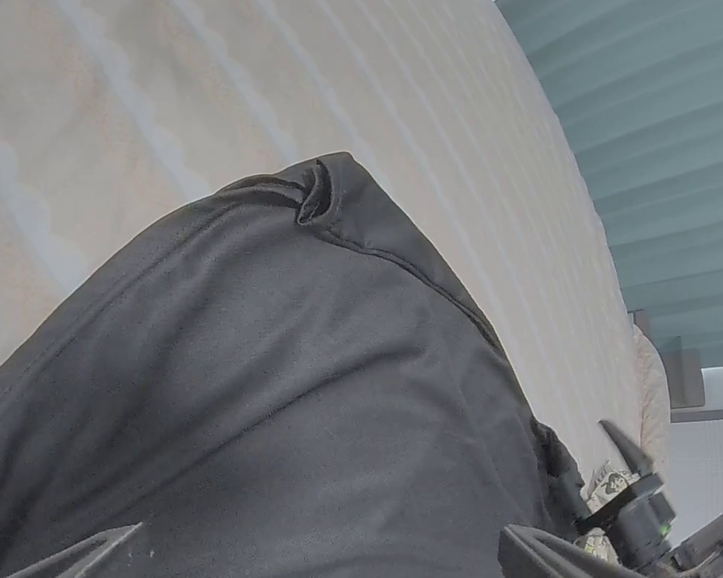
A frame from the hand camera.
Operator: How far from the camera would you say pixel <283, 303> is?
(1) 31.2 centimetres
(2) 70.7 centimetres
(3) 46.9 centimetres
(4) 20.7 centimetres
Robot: (4)
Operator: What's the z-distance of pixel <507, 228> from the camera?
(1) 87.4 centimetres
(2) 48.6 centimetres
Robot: (2)
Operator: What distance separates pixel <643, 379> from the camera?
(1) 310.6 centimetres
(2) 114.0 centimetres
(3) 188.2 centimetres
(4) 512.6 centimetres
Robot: (2)
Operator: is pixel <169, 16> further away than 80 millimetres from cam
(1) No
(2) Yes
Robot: (2)
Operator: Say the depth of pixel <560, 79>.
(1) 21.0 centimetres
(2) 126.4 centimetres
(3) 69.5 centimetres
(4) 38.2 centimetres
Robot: (2)
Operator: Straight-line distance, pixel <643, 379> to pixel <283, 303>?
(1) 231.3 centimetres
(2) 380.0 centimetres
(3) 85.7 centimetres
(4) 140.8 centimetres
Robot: (4)
